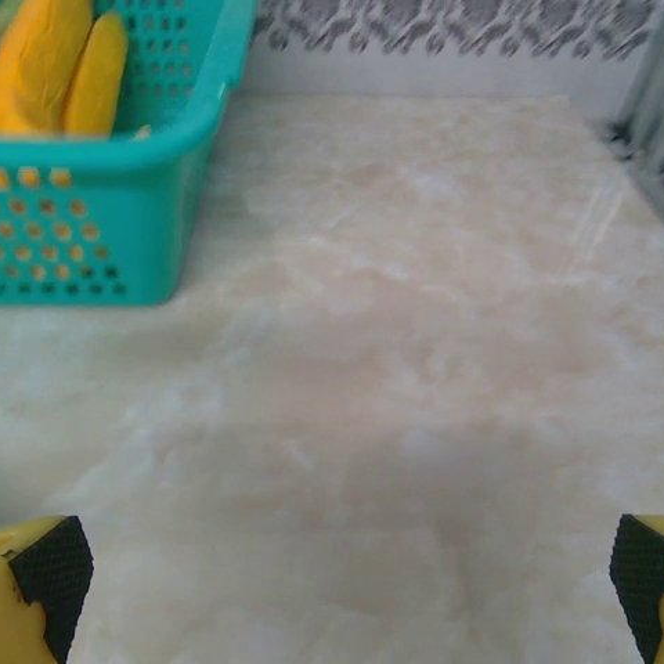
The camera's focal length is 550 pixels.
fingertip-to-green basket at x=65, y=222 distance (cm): 17.6
